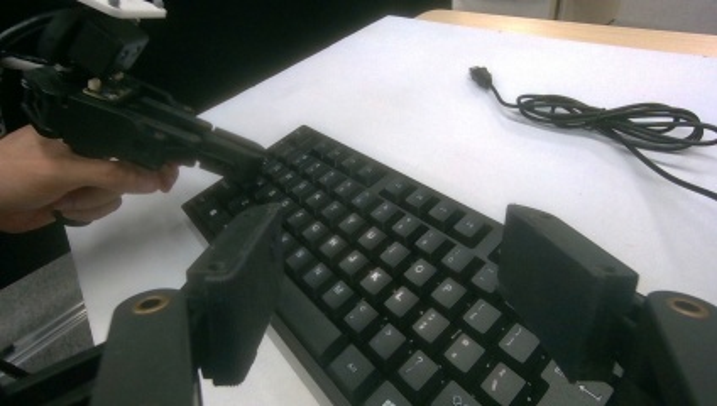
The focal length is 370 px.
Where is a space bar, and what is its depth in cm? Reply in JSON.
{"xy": [306, 322], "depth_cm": 18.8}
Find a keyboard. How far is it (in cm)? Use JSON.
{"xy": [396, 325], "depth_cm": 17.8}
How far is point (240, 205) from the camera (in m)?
0.269
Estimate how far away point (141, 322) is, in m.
0.060
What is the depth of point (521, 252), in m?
0.092
